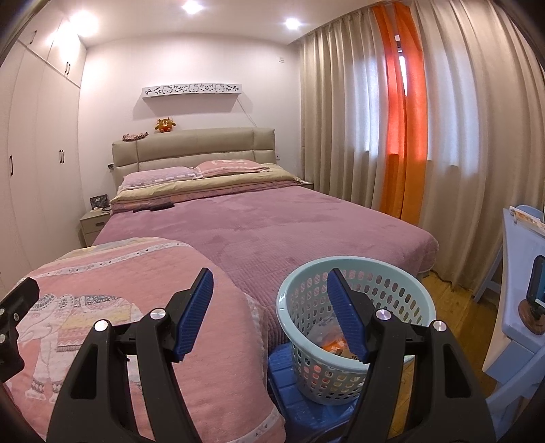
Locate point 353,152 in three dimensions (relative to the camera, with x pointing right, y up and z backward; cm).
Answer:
(83.8, 71.3, -199.2)

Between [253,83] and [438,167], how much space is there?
7.597ft

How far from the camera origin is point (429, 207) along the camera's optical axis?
135.9cm

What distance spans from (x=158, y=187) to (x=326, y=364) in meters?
1.711

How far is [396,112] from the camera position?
1.437m

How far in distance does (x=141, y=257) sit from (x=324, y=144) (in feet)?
7.787

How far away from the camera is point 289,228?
103.0 cm

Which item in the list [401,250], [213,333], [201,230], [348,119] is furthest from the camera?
[348,119]

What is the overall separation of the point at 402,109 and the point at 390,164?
1.732 feet

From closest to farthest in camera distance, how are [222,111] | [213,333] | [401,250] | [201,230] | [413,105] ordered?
[213,333] < [401,250] < [201,230] < [413,105] < [222,111]

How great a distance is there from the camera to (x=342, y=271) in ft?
1.384

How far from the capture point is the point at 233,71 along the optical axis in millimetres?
2107

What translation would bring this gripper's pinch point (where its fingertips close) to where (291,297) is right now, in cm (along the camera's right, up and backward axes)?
(3.1, -9.2, -21.3)

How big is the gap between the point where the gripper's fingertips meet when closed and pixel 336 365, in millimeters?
163

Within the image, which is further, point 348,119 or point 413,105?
point 348,119

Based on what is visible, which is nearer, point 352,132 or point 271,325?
point 271,325

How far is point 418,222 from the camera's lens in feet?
4.904

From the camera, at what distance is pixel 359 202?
81.01 inches

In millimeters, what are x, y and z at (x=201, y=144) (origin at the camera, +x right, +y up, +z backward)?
(-772, 842, -2098)

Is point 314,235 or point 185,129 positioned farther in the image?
point 185,129

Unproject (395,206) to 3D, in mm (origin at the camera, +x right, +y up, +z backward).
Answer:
(1104, 137, -1657)

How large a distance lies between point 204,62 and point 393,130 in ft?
7.346

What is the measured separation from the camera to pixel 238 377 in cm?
16.7

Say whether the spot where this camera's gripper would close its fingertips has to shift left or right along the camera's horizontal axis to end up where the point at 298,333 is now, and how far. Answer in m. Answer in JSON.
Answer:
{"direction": "right", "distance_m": 0.033}

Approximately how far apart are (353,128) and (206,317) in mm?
2192

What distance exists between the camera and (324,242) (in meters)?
0.882

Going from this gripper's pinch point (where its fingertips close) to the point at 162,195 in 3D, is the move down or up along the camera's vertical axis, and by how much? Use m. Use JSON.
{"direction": "up", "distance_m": 0.243}
